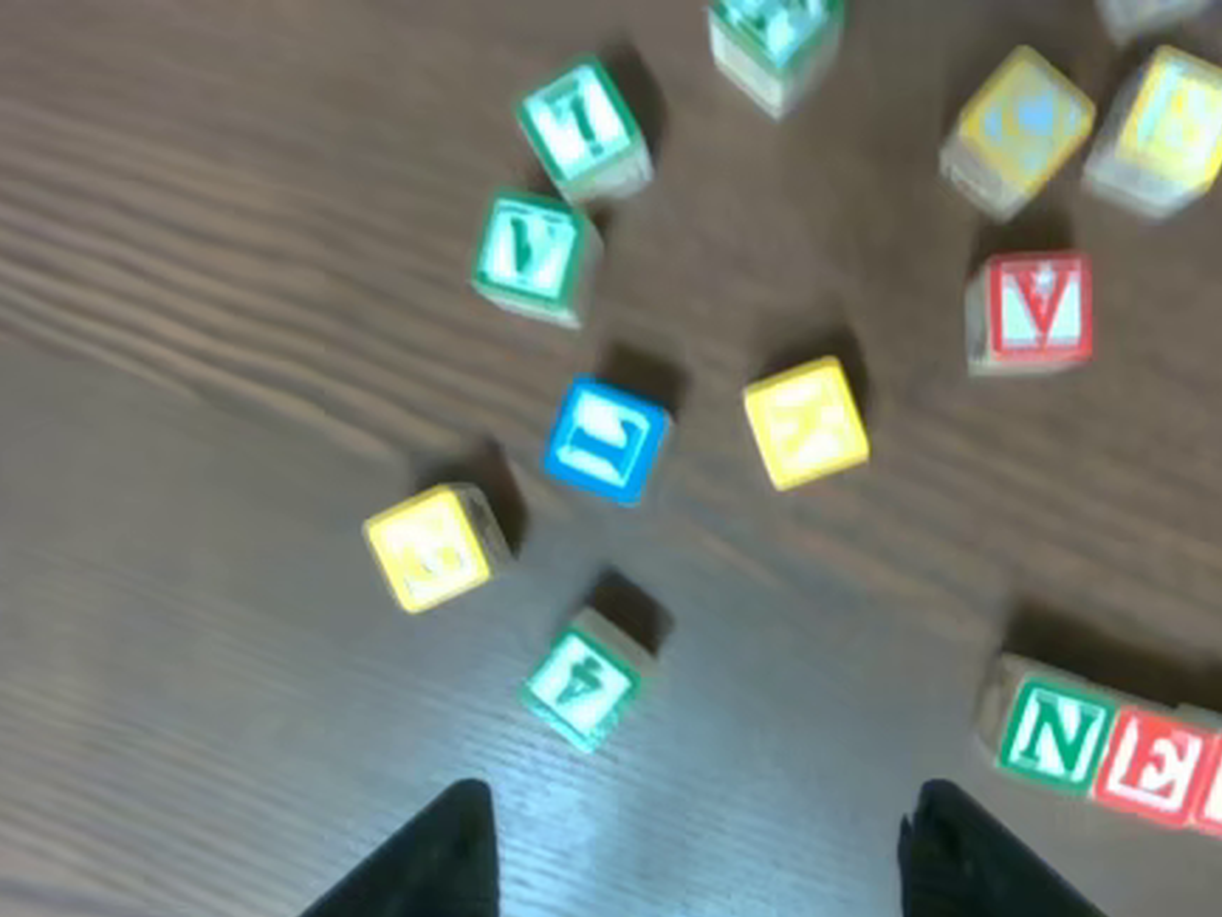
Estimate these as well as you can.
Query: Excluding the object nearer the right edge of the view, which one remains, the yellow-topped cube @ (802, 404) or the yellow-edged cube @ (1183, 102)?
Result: the yellow-topped cube
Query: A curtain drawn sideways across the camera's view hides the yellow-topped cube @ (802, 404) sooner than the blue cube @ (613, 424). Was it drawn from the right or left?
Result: right
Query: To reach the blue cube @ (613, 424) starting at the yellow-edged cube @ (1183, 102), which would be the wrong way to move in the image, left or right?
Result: right
